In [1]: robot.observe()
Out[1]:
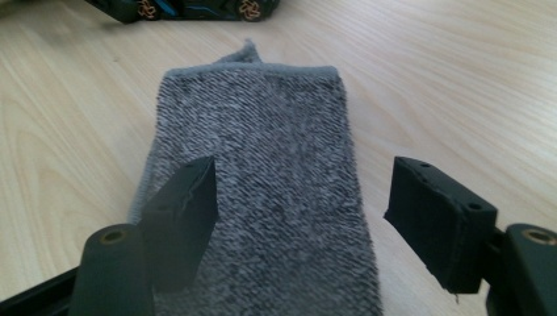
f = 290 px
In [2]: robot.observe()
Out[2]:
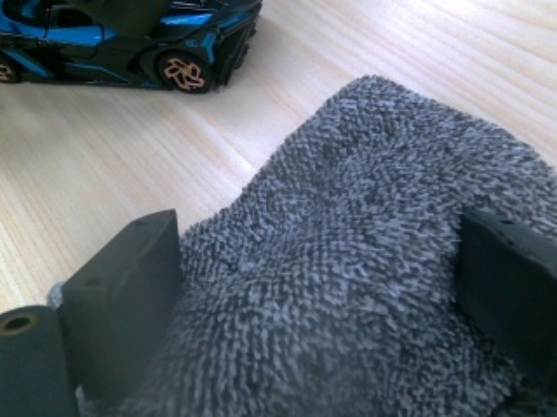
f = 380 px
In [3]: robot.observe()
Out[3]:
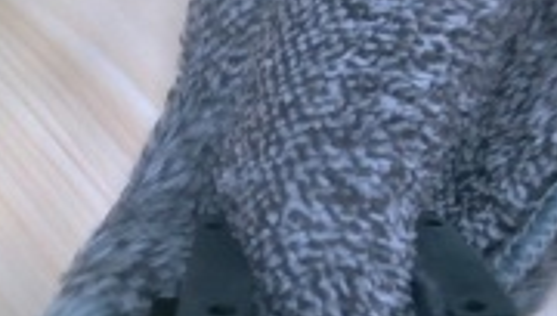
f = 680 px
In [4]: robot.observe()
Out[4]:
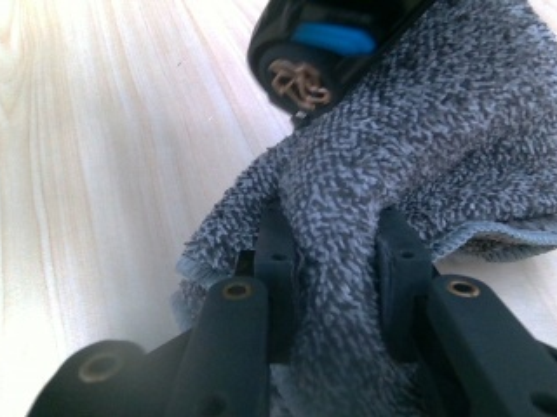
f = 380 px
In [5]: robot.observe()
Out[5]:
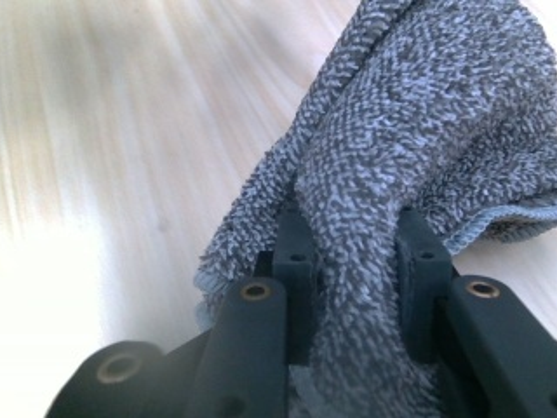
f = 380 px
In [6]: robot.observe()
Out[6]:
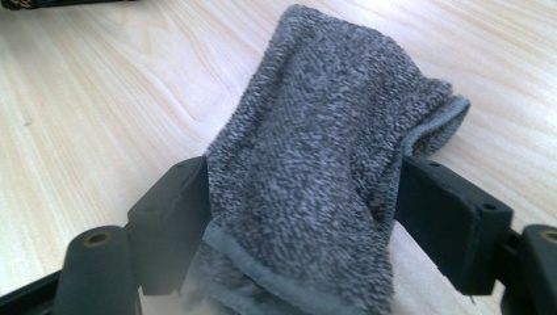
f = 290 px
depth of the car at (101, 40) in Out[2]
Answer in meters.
Approximately 0.147 metres
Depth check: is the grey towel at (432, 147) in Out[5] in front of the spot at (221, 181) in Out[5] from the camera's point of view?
Yes
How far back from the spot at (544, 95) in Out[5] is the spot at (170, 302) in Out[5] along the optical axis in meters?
Approximately 0.067 metres
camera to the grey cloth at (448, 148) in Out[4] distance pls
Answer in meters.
Approximately 0.089 metres
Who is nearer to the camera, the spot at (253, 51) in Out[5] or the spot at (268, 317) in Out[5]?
The spot at (268, 317) in Out[5]
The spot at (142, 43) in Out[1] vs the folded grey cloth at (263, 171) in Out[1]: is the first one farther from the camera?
Yes
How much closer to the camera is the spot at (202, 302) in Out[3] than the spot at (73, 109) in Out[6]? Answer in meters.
0.107 metres
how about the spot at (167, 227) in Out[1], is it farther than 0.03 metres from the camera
Yes
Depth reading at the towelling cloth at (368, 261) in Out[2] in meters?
Approximately 0.076 metres
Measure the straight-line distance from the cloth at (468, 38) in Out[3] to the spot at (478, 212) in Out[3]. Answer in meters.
Approximately 0.025 metres
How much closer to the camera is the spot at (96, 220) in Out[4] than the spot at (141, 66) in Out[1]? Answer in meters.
0.035 metres
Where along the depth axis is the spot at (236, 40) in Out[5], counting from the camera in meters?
Approximately 0.208 metres
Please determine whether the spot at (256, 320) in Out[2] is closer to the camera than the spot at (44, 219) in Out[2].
Yes
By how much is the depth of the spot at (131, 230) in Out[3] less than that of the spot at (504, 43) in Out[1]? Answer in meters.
0.107 metres
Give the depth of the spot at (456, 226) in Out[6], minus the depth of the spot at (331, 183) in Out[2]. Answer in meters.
-0.027 metres
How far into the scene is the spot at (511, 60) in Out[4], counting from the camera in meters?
Approximately 0.087 metres
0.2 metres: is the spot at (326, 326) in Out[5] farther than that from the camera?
No
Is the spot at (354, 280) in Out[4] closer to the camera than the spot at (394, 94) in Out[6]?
Yes
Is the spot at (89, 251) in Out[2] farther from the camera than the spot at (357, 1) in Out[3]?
Yes
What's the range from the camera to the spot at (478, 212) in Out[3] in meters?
Approximately 0.098 metres
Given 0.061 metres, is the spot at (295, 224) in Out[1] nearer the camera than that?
No
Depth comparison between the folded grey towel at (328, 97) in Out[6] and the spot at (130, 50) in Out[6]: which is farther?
The spot at (130, 50) in Out[6]
